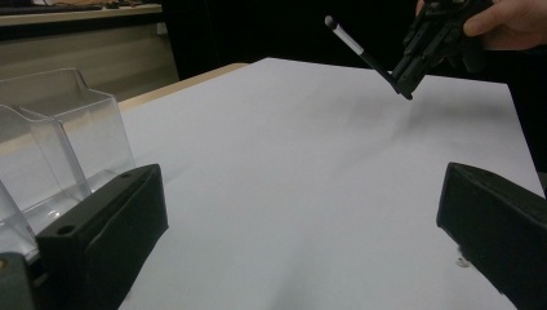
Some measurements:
1. How much distance separates the camera from the point at x=163, y=293?
A: 33.7 centimetres B: 16.9 centimetres C: 67.4 centimetres
B
2. please estimate depth for the point at x=49, y=56
A: 75.2 centimetres B: 25.8 centimetres C: 128.2 centimetres D: 44.1 centimetres
C
3. Depth comparison between the point at x=231, y=119 and the point at x=39, y=153: which is farther?
A: the point at x=39, y=153 B: the point at x=231, y=119
B
4. Tell me if the point at x=425, y=269 is farther away than the point at x=44, y=271.
A: Yes B: No
A
5. What is the distance between the point at x=44, y=271 and the point at x=39, y=153, measured point to point?
A: 16.1 centimetres B: 9.5 centimetres
A
6. From the viewpoint of this shot, is the point at x=261, y=67 under 200 centimetres away?
A: Yes B: No
A
